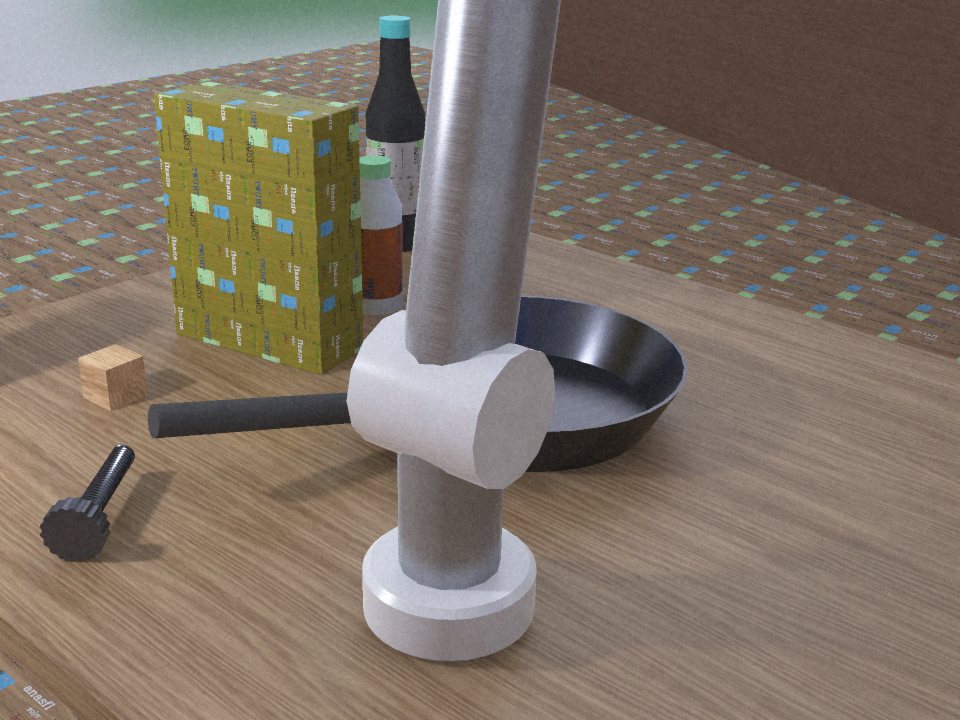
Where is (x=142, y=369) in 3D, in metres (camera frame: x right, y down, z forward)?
(-0.258, 0.007, 0.891)

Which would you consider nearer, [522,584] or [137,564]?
[522,584]

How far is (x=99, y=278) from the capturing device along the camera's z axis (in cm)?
344.9

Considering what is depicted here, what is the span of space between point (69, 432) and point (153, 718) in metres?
0.321

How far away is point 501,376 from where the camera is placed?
1.859 ft

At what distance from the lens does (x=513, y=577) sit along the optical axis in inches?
25.21

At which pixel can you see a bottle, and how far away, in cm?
(397, 119), 114.9 cm

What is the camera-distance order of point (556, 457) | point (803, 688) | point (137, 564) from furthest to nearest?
point (556, 457)
point (137, 564)
point (803, 688)

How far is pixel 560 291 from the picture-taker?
112.0cm

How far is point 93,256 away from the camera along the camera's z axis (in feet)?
11.859

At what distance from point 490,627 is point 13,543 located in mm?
310

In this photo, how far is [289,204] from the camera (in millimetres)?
892

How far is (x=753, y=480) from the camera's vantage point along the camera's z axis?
809 millimetres

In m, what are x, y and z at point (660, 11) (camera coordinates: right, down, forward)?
(0.801, -1.546, 5.173)

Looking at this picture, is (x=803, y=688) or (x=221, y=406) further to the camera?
(x=221, y=406)

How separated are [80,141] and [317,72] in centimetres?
170.1

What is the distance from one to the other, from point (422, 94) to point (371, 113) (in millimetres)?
4751

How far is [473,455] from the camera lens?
0.565 meters
